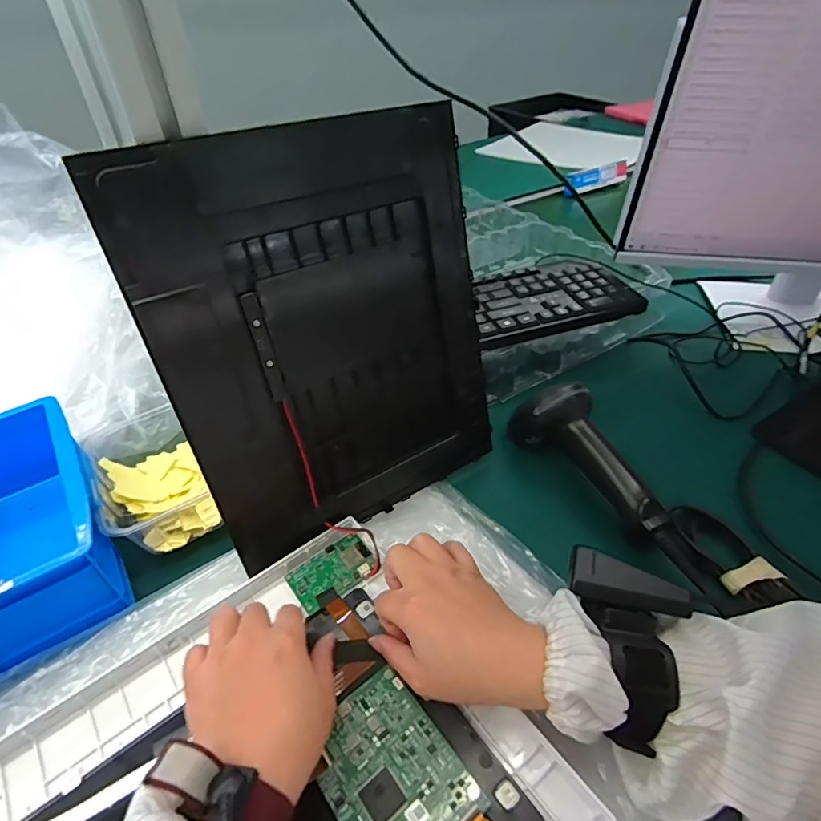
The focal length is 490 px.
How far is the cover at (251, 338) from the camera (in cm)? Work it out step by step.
Opposite edges: (77, 153), (264, 571)
Actual size: about 33.5 cm
Apparent size = sqrt((264 - 77)^2 + (571 - 153)^2) = 458 px
Distance from the camera = focal length * actual size / apparent size = 490 * 33.5 / 458 = 35.8 cm
